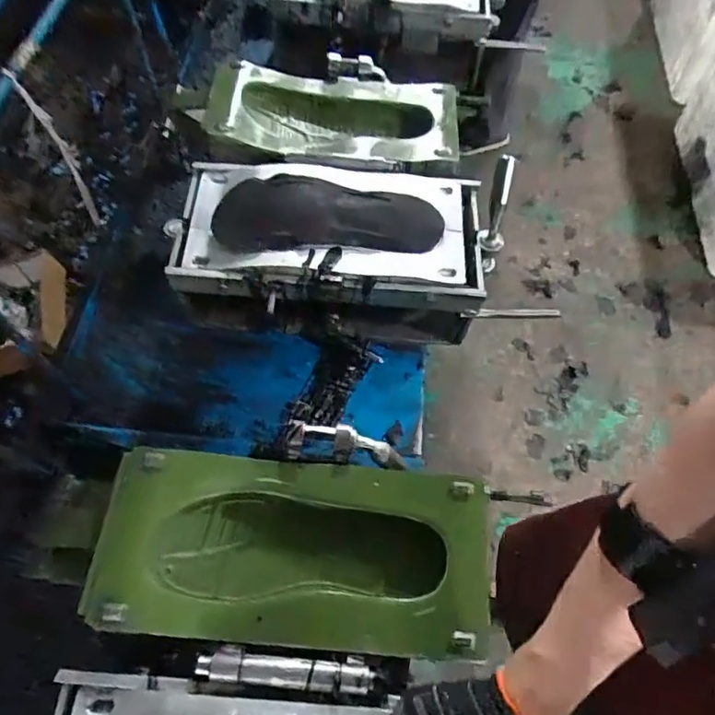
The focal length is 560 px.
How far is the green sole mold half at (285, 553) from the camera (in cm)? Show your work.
Opposite edges: (97, 538), (487, 573)
Physical span ≈ 37.7 cm
Span in the image = √((487 - 97)² + (573 - 538)²) = 392 px
Distance = focal length · physical span / span in the image = 560 · 37.7 / 392 = 53.9 cm
